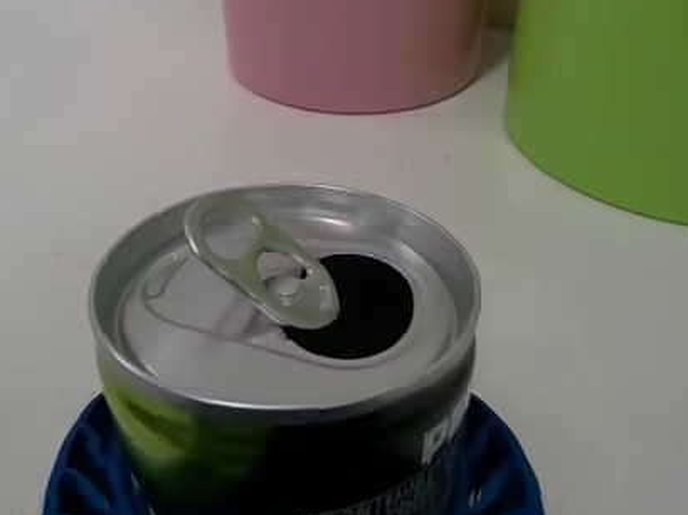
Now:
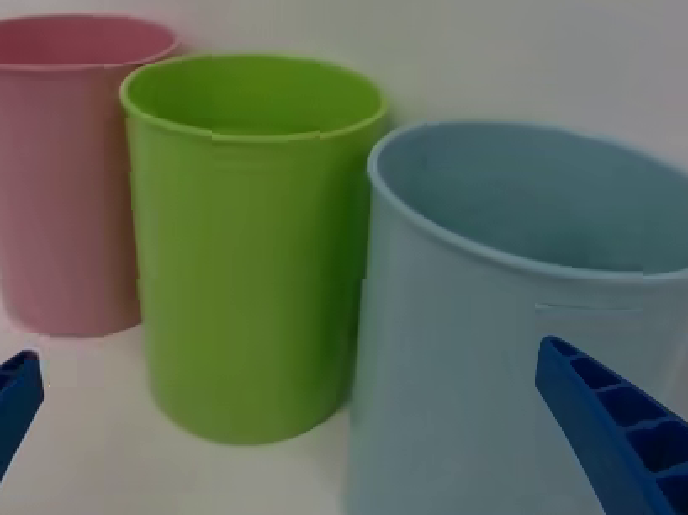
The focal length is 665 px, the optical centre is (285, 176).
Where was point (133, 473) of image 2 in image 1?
[614, 285]
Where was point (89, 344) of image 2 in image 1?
[402, 121]
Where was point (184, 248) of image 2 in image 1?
out of view
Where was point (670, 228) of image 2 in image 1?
out of view
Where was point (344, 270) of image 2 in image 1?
out of view
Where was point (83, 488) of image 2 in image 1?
[548, 314]
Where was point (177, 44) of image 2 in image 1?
out of view
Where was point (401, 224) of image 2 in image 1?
out of view
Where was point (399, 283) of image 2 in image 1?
out of view
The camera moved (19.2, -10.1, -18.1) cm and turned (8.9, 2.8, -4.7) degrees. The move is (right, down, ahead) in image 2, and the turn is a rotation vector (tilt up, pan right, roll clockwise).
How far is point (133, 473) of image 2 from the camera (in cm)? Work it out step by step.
Match in image 1: (614, 285)
Lens distortion: small
Corrected for the turn = (614, 285) rotated by (-8.9, -2.8, 4.7) degrees = (573, 417)
Parallax in x = 573 − 133 = 440 px
Pixels from centre = 573 − 285 = 288 px
Depth = (focal length × move right − pixels from centre × move ahead) / parallax = (665 × 19.2 − 288 × (-18.1)) / 440 = (12768 − (-5212.8)) / 440 = 17980.8 / 440 = 40.9 cm
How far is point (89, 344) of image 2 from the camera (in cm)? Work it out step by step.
Match in image 1: (402, 121)
Lens distortion: small
Corrected for the turn = (402, 121) rotated by (-8.9, -2.8, 4.7) degrees = (369, 233)
Parallax in x = 369 − 89 = 280 px
Pixels from centre = 369 − 285 = 84 px
Depth = (focal length × move right − pixels from centre × move ahead) / parallax = (665 × 19.2 − 84 × (-18.1)) / 280 = (12768 − (-1520.4)) / 280 = 14288.4 / 280 = 51.0 cm
